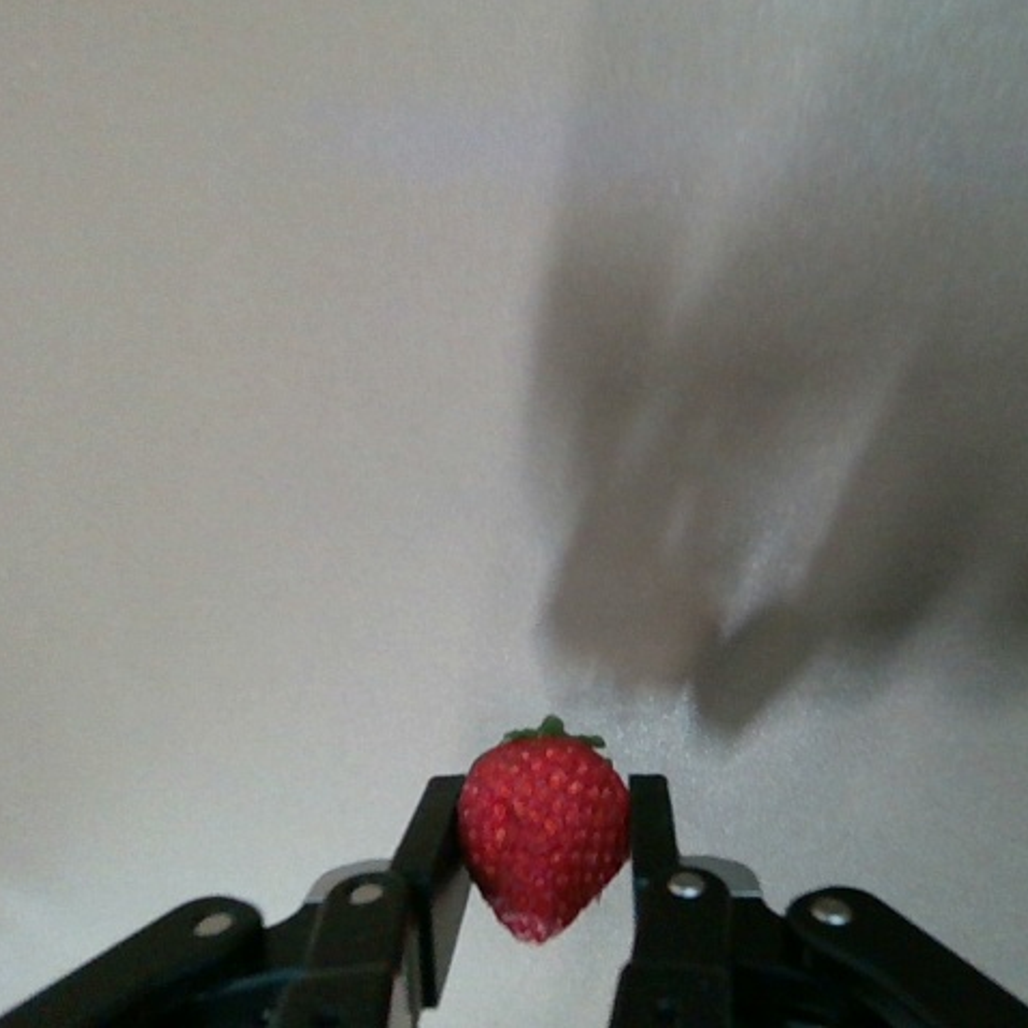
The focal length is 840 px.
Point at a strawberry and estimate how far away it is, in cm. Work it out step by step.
Pixel: (543, 801)
Edge pixels: (494, 746), (594, 896)
Apparent size = √((594 - 494)² + (896 - 746)²) = 180 px
Actual size ≈ 3.0 cm
Depth = focal length × actual size / apparent size = 840 × 3.0 / 180 = 14.0 cm
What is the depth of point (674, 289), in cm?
13.6
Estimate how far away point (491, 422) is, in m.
0.159
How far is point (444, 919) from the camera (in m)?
0.132
